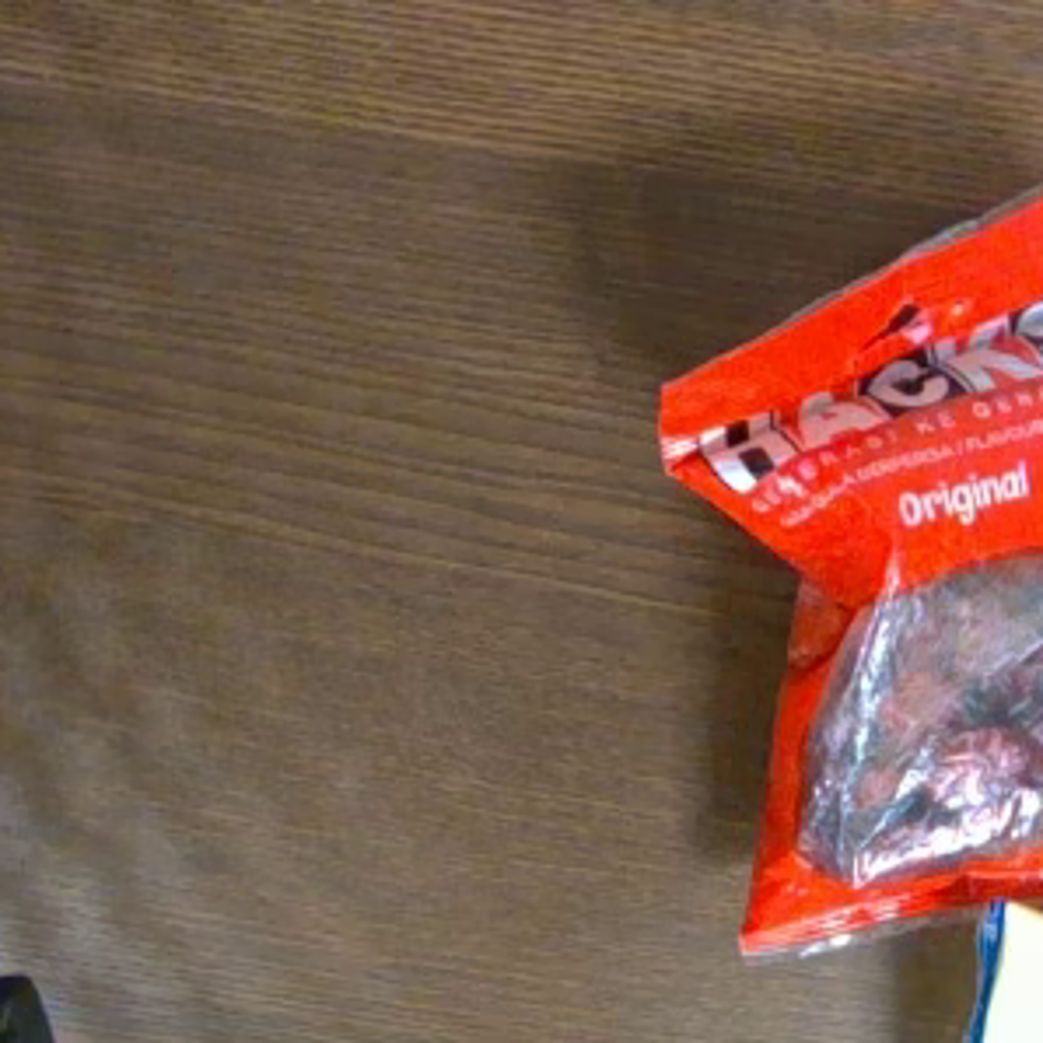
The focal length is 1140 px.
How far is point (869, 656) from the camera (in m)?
0.227
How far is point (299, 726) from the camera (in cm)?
29.4
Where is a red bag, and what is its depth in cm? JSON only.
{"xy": [911, 435], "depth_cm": 22.4}
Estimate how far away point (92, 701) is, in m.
0.297
